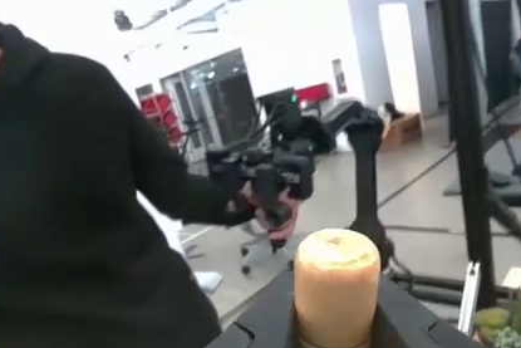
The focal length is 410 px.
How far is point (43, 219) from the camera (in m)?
0.579
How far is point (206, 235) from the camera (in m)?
4.443
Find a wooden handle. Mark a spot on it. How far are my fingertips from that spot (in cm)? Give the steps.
Where the fingertips would meet: at (323, 288), depth ≈ 10.9 cm
Wooden handle: at (335, 265), depth ≈ 7.8 cm
Ahead = object depth − fingertip depth = 7.8 − 10.9 = -3.1 cm
Right of the fingertips ≈ -0.1 cm
Down from the fingertips ≈ -1.0 cm
Total distance = √(ahead² + right² + down²) = √((-3.1)² + (-0.1)² + (-1.0)²) = 3.3 cm
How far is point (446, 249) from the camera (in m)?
2.875
